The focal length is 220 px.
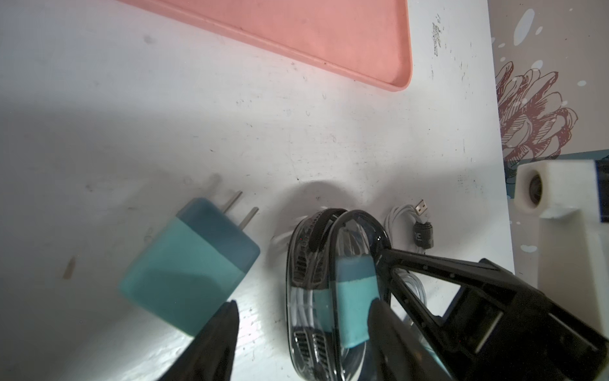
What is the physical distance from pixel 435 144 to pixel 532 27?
0.473 m

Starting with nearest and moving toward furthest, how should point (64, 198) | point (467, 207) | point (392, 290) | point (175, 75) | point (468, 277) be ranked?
point (64, 198), point (175, 75), point (468, 277), point (392, 290), point (467, 207)

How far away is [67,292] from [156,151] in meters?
0.065

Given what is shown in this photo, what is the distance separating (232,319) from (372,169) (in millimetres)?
171

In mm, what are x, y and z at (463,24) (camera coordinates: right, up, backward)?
(281, 275, -385)

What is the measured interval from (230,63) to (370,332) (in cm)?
15.4

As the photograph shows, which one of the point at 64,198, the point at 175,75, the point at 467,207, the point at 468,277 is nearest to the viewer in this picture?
the point at 64,198

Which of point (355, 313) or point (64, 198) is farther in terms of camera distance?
point (355, 313)

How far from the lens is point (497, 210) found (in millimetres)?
439

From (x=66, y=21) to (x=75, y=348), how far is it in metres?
0.129

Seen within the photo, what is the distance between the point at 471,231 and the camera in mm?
355

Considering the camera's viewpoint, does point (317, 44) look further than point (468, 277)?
Yes

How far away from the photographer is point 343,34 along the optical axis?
0.627 ft

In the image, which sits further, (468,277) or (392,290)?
(392,290)

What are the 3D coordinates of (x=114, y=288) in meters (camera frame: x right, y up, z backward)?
(-0.086, -0.042, -0.099)

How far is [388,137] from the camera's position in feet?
0.753

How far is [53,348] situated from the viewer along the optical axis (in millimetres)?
87

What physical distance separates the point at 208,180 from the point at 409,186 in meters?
0.216

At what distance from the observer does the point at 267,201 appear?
0.145m

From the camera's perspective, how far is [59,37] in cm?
9.1

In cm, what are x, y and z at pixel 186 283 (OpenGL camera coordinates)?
(-5.0, -3.7, -9.3)

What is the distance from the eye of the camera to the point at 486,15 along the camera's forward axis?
0.470 meters

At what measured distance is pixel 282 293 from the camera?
149 millimetres
